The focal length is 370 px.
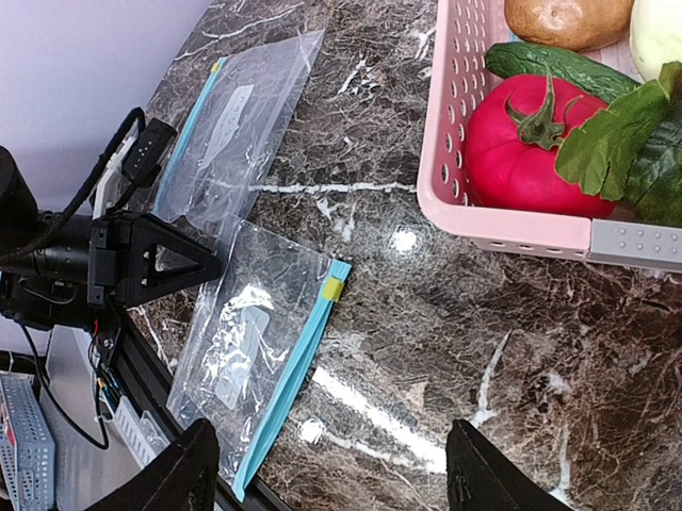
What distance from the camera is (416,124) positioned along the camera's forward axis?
239mm

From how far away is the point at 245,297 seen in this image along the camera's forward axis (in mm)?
282

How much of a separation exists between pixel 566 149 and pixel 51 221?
1.060ft

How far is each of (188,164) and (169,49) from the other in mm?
318

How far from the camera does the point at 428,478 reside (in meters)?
0.178

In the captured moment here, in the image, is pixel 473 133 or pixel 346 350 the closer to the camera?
pixel 473 133

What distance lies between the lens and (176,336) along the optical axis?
32.5 centimetres

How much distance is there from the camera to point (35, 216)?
212 mm

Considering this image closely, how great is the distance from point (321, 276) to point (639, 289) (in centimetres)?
20.0

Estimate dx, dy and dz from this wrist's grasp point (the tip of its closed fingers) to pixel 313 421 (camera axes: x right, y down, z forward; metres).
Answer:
(-0.012, 0.058, 0.133)

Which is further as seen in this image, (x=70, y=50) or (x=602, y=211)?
(x=70, y=50)

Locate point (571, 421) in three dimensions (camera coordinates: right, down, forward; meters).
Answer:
(0.123, 0.085, 0.146)

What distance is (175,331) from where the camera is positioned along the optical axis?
329 mm

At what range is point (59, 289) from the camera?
36.4 cm

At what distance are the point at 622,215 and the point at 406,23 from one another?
0.232 m

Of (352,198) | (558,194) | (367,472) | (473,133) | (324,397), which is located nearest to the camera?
(558,194)

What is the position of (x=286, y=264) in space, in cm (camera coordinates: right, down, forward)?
(-3.4, 0.6, 27.1)

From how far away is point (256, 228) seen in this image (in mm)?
298

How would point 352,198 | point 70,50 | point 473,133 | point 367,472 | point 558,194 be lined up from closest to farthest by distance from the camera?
1. point 558,194
2. point 473,133
3. point 367,472
4. point 352,198
5. point 70,50

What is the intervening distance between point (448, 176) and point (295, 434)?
19.3cm

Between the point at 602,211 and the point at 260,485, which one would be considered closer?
the point at 602,211

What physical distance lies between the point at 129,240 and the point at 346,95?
204 millimetres

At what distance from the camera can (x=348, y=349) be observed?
22.7 cm

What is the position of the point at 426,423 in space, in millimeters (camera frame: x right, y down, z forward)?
(54, 95, 188)

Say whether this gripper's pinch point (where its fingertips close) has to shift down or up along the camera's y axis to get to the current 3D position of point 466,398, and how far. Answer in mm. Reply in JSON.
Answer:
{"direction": "down", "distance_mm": 26}

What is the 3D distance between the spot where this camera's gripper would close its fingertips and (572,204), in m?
0.119

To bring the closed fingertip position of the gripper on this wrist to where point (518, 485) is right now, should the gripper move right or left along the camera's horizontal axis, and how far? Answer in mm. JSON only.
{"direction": "right", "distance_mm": 38}
